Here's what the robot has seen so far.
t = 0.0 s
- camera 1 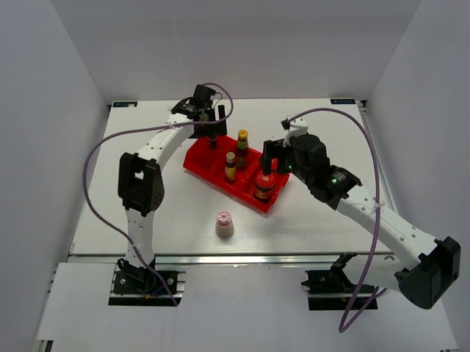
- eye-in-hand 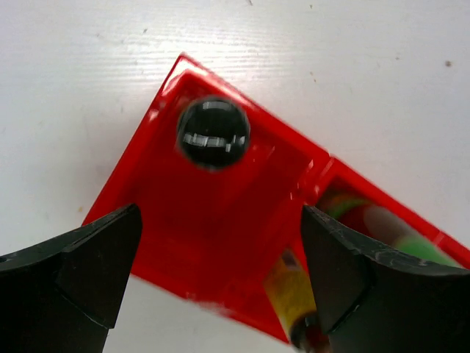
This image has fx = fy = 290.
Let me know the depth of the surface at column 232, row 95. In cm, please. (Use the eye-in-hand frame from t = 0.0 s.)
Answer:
Approximately 18.2 centimetres.
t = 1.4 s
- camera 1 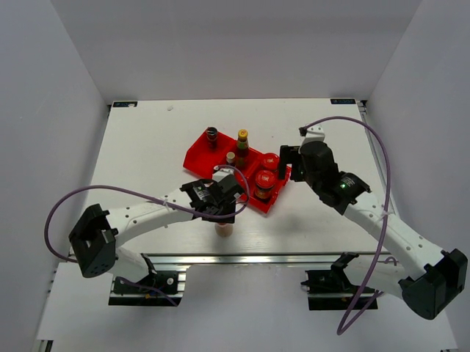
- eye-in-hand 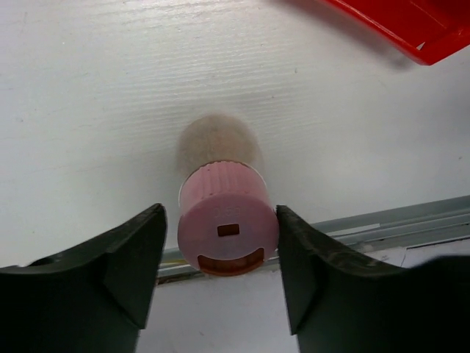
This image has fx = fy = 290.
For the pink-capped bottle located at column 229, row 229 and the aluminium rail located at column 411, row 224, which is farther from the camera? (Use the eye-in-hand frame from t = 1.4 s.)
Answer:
The aluminium rail sits farther back.
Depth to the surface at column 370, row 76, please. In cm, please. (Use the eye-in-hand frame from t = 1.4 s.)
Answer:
The depth is 21.0 centimetres.
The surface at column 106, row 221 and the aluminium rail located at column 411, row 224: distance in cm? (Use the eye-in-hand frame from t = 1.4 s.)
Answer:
About 28.2 centimetres, straight-line.
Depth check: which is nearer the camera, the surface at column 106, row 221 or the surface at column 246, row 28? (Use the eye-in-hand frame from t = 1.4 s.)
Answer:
The surface at column 246, row 28 is closest.
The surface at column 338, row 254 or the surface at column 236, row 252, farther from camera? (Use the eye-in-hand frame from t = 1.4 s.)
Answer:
That would be the surface at column 236, row 252.
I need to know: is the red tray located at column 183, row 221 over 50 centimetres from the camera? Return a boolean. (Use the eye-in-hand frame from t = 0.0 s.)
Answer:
false
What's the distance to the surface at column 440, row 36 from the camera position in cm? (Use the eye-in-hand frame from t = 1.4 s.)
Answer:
Maybe 16.4 centimetres.
